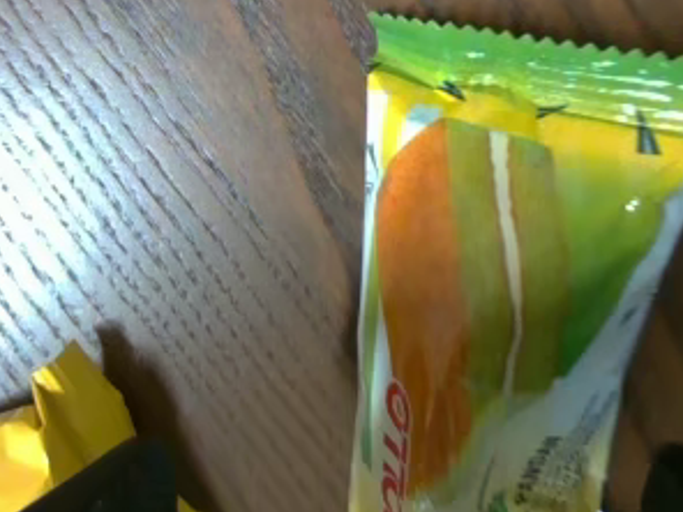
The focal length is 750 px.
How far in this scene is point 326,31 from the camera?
0.123 metres

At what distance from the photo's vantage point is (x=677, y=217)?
0.099 metres

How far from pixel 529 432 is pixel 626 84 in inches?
2.21

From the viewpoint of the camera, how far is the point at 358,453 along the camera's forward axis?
0.128 meters

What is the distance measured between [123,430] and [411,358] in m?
0.058

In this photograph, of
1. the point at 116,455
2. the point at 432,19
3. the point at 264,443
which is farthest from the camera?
the point at 264,443

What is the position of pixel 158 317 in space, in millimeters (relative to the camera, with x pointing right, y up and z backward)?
(-32, -11, -137)

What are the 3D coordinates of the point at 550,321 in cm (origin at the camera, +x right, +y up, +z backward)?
(2.9, -0.9, -10.4)

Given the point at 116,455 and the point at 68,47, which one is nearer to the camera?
the point at 116,455

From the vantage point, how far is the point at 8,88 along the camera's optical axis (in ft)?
0.424

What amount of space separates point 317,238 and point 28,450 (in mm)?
56

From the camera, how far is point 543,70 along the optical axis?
10.2cm

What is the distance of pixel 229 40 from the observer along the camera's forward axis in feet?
0.408

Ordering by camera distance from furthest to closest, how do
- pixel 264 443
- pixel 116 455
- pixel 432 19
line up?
pixel 264 443
pixel 432 19
pixel 116 455

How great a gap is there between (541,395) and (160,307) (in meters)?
0.068

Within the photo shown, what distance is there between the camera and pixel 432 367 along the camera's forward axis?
107mm

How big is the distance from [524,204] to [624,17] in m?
0.042

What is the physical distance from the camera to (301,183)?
0.424 feet

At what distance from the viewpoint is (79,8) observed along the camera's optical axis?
12.5 centimetres

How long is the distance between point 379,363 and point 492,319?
2.1 cm

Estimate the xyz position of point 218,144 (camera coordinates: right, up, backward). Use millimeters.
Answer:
(-21, 19, -129)

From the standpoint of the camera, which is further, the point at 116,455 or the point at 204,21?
the point at 204,21

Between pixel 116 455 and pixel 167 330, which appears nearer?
pixel 116 455
